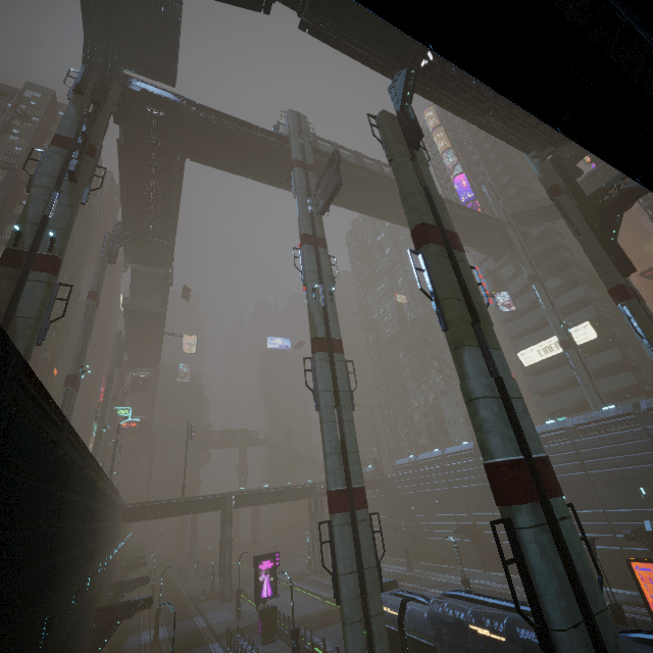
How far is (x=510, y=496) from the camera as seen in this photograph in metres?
8.72

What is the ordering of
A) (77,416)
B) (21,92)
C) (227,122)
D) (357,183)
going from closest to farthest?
(227,122)
(357,183)
(21,92)
(77,416)

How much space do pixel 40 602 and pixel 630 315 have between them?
95.8 ft

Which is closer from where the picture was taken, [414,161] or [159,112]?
[414,161]

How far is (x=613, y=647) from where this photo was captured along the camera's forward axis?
7770mm

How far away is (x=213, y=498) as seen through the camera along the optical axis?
1729 inches

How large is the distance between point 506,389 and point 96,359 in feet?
279

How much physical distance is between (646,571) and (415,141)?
37.9m

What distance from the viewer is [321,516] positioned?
49500 mm

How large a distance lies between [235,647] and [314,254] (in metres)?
30.9

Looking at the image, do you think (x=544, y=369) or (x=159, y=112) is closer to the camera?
(x=159, y=112)

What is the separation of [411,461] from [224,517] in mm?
28834

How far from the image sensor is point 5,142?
37.2m

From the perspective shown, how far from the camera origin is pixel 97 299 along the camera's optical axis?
33500mm

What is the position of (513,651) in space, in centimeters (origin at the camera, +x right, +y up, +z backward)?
(793, -1376, -1382)

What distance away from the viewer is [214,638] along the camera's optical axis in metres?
29.3

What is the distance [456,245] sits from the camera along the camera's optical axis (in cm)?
1348

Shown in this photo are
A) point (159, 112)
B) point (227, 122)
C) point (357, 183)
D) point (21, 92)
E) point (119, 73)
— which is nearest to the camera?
point (119, 73)

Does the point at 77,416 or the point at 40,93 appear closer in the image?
the point at 40,93

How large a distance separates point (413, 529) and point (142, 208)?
186 feet

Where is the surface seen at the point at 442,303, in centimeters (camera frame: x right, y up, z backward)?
(412, 82, -1162)

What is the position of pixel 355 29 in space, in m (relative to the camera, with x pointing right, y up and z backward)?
(1.37, 14.04, -15.41)

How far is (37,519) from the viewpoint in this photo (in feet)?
25.1
